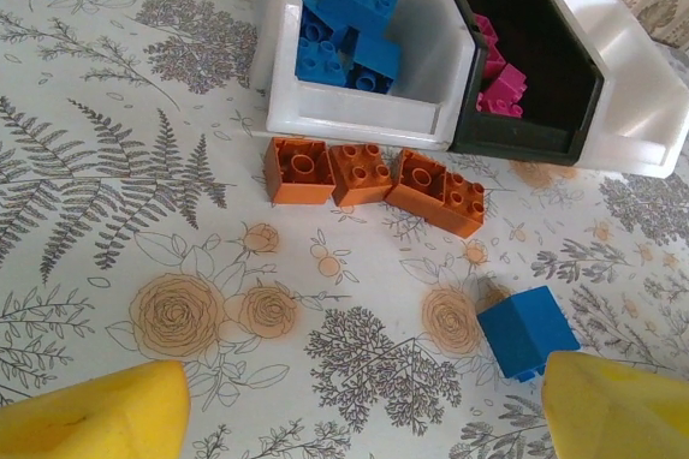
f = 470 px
(1) To line up the gripper with the blue lego at (527, 332), which way, left or right, should the gripper be moved in the camera's view?
Solution: right
(2) Which sideways error, right or left from the camera's view, does the blue lego at (527, 332) have when the gripper is the reference?
Solution: right
